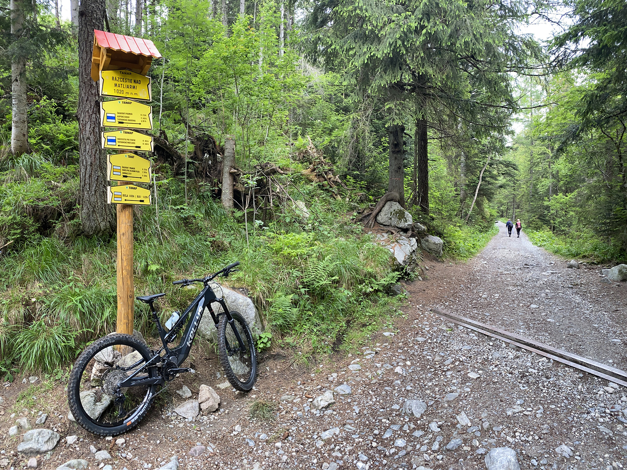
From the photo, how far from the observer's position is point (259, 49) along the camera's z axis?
7.31 meters

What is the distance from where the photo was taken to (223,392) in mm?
4016

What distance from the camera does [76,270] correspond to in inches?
189

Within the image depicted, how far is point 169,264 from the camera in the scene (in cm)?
531

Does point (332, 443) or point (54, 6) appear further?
point (54, 6)

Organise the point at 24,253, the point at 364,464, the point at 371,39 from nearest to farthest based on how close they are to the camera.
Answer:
the point at 364,464
the point at 24,253
the point at 371,39

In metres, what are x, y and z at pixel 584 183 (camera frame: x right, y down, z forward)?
(11.96, -2.29, 14.70)

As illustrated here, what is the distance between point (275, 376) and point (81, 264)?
333 cm

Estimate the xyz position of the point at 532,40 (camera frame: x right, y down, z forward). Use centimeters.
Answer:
(543, -484, 826)

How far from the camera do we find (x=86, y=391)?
331cm

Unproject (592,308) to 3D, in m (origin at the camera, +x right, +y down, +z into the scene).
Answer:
(5.52, 1.45, 6.59)

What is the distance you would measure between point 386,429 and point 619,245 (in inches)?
462

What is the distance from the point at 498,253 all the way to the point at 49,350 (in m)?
17.0

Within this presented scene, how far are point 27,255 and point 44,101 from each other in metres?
4.82

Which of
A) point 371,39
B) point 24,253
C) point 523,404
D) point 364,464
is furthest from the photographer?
point 371,39

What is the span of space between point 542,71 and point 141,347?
10.6 metres

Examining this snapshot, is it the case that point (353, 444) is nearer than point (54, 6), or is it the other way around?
point (353, 444)

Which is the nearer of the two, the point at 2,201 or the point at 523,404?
the point at 523,404

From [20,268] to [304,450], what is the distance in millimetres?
4567

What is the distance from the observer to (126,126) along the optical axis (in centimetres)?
363

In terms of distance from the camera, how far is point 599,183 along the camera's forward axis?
11189 mm

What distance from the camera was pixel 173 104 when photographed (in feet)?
27.1

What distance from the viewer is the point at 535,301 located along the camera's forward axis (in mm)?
7137
